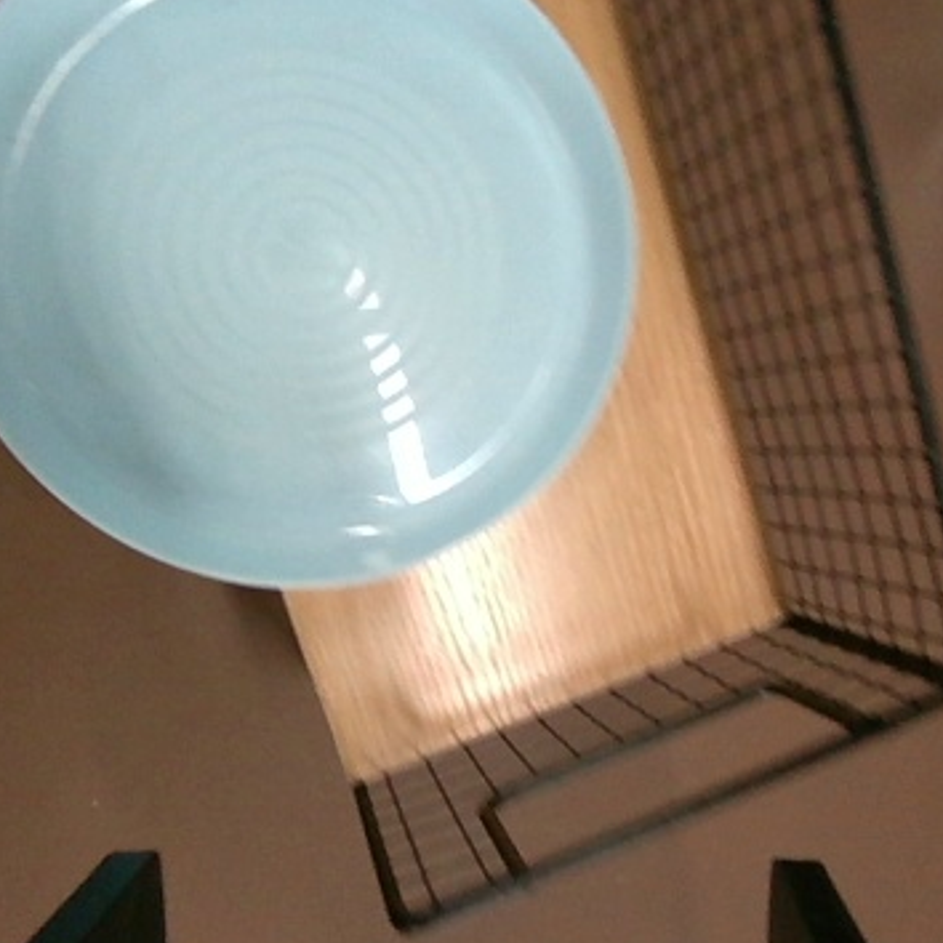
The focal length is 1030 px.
Prompt: how far sideways is the plate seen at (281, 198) from the tool tip
Report lengths in meters.
Response: Around 0.060 m left.

Prompt: Would a 0.065 m advance of the TCP along its approach vector fall short of the plate? (yes/no)
Response: Yes

Prompt: In the eye-in-hand camera, how far vertically is the plate from the gripper's approach line? Report lengths in meters.
Response: A correction of 0.130 m up.

